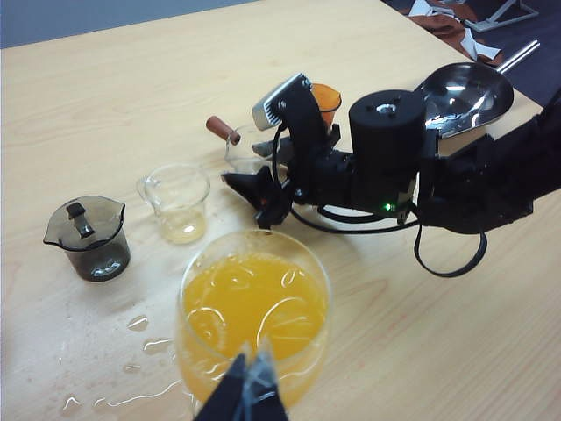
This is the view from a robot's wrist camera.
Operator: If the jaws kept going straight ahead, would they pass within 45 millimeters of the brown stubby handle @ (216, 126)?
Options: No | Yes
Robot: No
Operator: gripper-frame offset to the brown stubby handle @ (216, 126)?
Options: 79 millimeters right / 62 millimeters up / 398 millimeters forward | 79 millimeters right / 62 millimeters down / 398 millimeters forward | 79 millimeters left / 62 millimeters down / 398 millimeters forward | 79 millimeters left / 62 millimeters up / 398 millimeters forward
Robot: 79 millimeters left / 62 millimeters down / 398 millimeters forward
